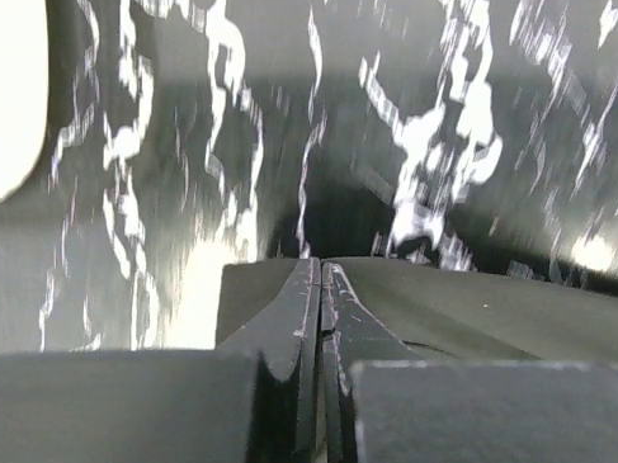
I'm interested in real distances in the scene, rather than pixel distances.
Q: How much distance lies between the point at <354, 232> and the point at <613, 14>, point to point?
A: About 0.185m.
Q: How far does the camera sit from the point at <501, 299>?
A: About 0.264m.
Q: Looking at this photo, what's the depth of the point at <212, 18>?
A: About 0.267m.
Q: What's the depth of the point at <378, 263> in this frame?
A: About 0.276m.
